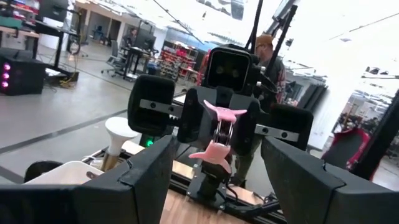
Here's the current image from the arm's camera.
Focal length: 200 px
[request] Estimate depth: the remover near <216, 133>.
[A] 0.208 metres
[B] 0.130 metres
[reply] B
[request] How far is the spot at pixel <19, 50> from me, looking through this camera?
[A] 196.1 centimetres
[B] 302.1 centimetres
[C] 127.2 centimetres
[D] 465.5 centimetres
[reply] B
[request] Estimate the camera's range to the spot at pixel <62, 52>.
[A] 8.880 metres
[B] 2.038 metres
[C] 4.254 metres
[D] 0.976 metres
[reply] C
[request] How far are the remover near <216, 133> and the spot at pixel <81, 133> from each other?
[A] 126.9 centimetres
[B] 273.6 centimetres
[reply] B
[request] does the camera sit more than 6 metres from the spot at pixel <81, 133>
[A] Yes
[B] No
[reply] B
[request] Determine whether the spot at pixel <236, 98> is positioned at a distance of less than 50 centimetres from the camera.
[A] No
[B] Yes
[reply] B
